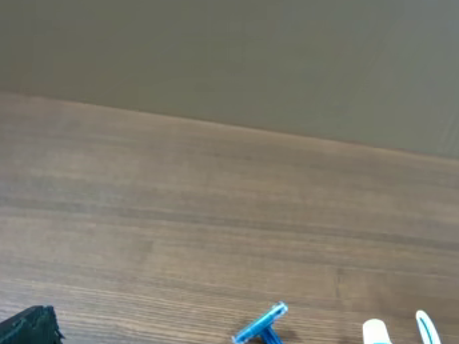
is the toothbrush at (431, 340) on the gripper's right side Yes.
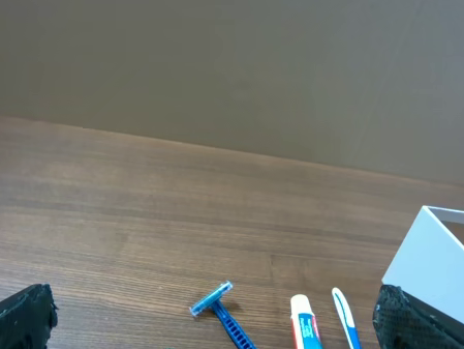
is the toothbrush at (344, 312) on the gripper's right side Yes.
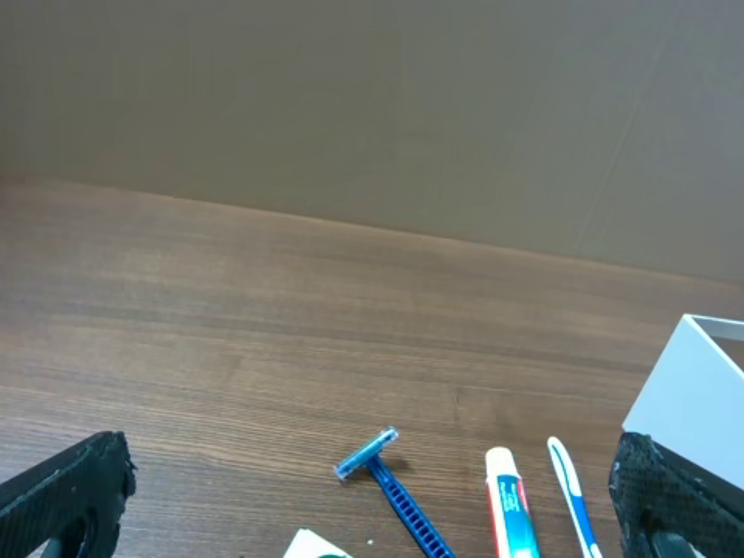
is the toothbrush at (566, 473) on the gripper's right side Yes.
